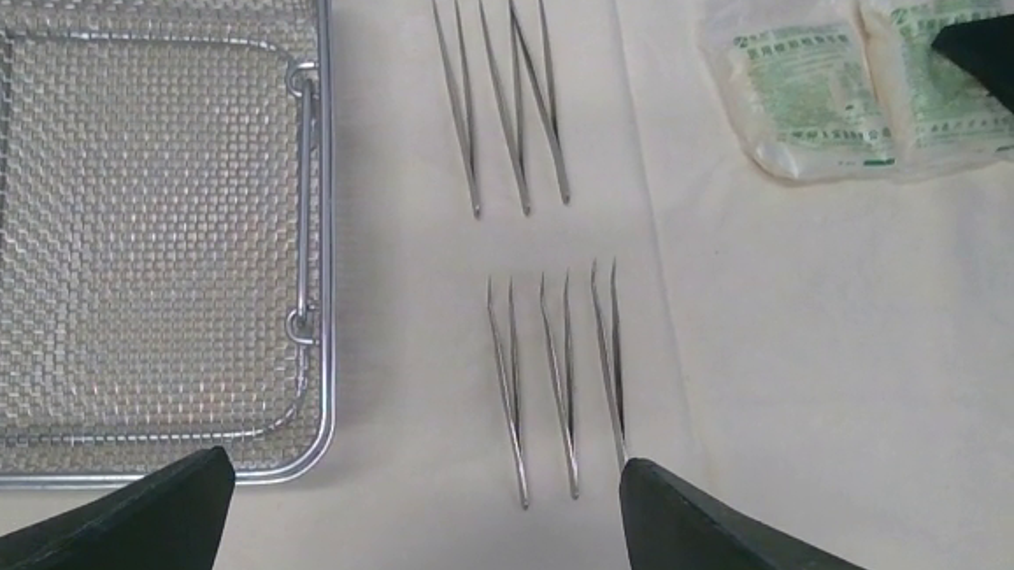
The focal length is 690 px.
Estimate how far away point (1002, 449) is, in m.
0.39
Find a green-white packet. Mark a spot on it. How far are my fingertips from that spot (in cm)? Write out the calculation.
Where the fingertips would meet: at (422, 470), depth ≈ 14.9 cm
Green-white packet: at (781, 46), depth ≈ 38.4 cm
Forward = object depth − fingertip depth = 38.4 − 14.9 = 23.5 cm
Right of the fingertips ≈ 19.3 cm
Down from the fingertips ≈ -21.1 cm
Straight-line distance = √(forward² + right² + down²) = √(23.5² + 19.3² + (-21.1)²) = 37.0 cm
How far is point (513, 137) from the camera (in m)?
0.37
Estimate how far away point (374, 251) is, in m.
0.36
